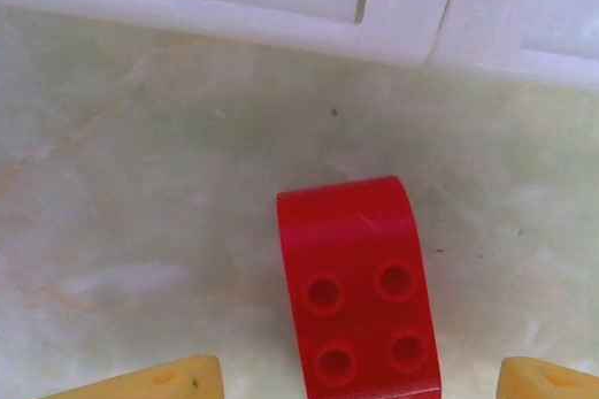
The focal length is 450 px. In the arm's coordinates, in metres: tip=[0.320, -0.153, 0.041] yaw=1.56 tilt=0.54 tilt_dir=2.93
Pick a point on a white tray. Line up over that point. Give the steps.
White tray: at (389, 15)
Going straight down, the gripper lands at: (355, 341)
Offset right in the image: about 0.003 m
Offset up in the image: about 0.066 m
Image right, in the arm's axes = (cos(yaw), sin(yaw)) = (cos(1.56), sin(1.56)) = (0.011, 1.000)
Image up, in the arm's axes = (-sin(yaw), cos(yaw)) = (-1.000, 0.011)
Move = offset right * image right + offset up * image up = 0.003 * (0.011, 1.000) + 0.066 * (-1.000, 0.011) = (-0.066, 0.004) m
New position = tip + move = (0.320, -0.153) + (-0.066, 0.004) = (0.254, -0.149) m
Length of the move = sqrt((-0.066)^2 + 0.004^2) = 0.066 m
Lined up before the move (within 0.02 m)? 0.066 >= 0.02, so no
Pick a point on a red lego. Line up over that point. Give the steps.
Red lego: at (356, 302)
Going straight down, the gripper lands at: (355, 341)
Offset right in the image: about 0.001 m
Offset up in the image: about 0.009 m
Image right, in the arm's axes = (cos(yaw), sin(yaw)) = (cos(1.56), sin(1.56)) = (0.011, 1.000)
Image up, in the arm's axes = (-sin(yaw), cos(yaw)) = (-1.000, 0.011)
Move = offset right * image right + offset up * image up = 0.001 * (0.011, 1.000) + 0.009 * (-1.000, 0.011) = (-0.009, 0.001) m
New position = tip + move = (0.320, -0.153) + (-0.009, 0.001) = (0.311, -0.152) m
Length of the move = sqrt((-0.009)^2 + 0.001^2) = 0.009 m
Lined up before the move (within 0.02 m)? 0.009 < 0.02, so yes
